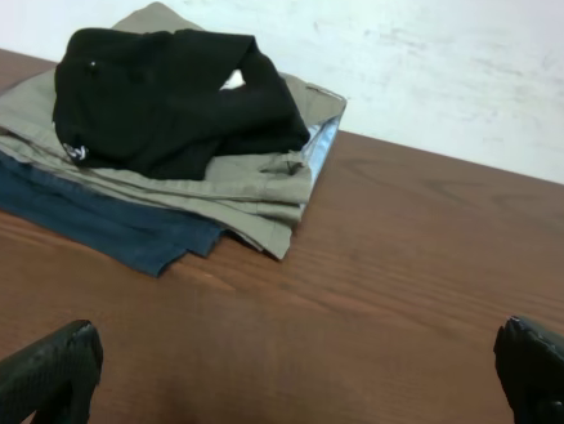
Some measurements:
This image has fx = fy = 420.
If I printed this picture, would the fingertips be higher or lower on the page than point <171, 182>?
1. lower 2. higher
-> 1.
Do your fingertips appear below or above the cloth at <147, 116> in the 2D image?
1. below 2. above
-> 1.
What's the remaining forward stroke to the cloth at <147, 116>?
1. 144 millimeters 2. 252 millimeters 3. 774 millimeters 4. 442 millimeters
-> 2.
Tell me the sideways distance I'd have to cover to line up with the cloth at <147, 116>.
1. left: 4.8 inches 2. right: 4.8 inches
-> 1.
